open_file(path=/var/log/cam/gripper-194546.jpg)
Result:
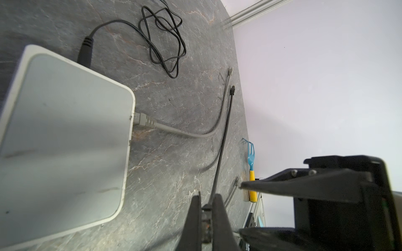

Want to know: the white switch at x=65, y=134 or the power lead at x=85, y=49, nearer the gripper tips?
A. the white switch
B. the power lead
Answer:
A. the white switch
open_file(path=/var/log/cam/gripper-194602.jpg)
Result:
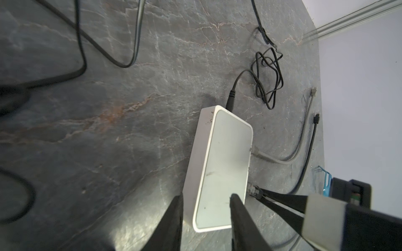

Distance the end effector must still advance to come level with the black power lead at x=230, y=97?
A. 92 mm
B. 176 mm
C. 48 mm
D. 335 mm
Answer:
A. 92 mm
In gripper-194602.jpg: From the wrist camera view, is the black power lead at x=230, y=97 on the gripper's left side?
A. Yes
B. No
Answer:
B. No
